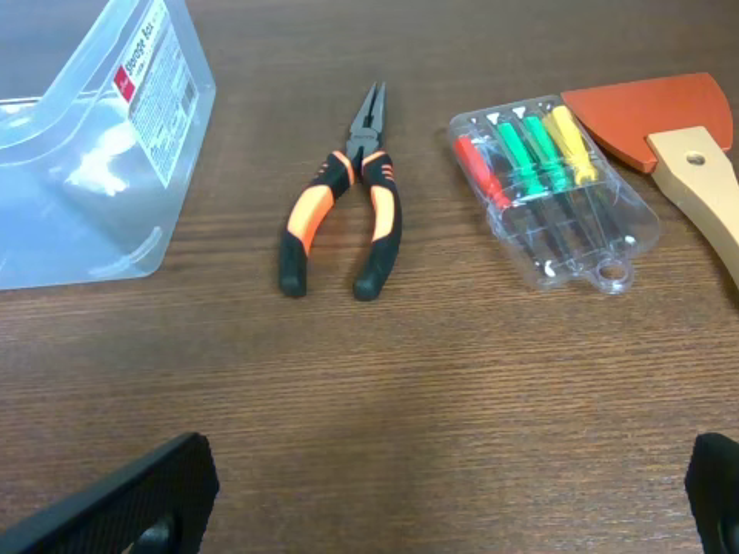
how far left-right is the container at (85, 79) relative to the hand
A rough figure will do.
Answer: Best guess: 143 mm to the left.
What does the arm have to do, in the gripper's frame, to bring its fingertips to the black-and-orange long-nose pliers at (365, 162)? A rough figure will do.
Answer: It needs 46 mm to the left, 13 mm up and 207 mm forward.
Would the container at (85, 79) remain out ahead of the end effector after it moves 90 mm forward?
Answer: Yes.
